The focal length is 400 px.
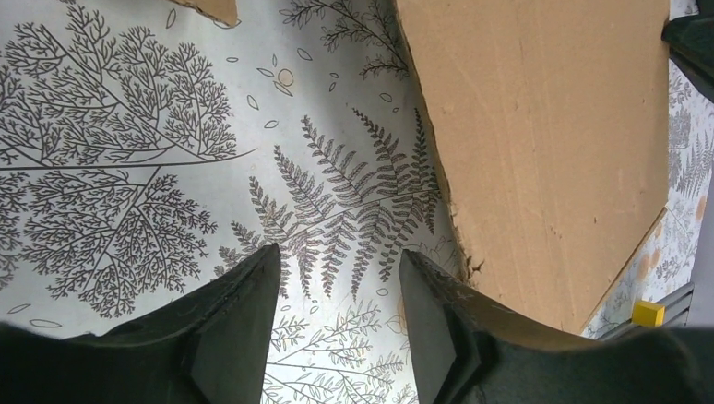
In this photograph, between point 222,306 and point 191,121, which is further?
point 191,121

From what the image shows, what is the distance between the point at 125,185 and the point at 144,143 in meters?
0.017

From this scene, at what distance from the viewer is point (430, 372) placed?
93 mm

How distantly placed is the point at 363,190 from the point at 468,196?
6.2 centimetres

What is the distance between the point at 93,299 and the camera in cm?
14.1

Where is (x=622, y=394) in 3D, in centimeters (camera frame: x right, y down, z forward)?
(2.3, 1.7, 3.4)

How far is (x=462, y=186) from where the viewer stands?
0.162m

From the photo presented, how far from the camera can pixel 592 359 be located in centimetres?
3.8

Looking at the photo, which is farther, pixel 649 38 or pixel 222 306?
pixel 649 38

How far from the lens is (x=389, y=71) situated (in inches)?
8.20

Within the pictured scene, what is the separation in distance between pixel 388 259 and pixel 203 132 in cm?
12.4

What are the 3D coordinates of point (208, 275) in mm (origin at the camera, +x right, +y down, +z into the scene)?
(-63, 31, 166)

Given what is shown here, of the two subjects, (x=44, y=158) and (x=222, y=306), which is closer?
(x=222, y=306)

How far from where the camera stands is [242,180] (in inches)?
6.64

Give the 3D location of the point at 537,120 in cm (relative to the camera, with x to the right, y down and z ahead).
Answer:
(8.4, -3.8, 18.8)

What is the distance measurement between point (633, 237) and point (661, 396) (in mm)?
318

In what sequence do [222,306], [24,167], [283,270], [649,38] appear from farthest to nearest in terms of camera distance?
[649,38], [283,270], [24,167], [222,306]

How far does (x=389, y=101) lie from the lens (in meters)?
0.211

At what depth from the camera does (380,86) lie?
0.677 ft

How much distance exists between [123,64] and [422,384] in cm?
14.2

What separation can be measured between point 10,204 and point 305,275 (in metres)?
0.118

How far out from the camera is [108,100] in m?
0.135

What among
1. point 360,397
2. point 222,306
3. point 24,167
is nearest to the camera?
point 222,306
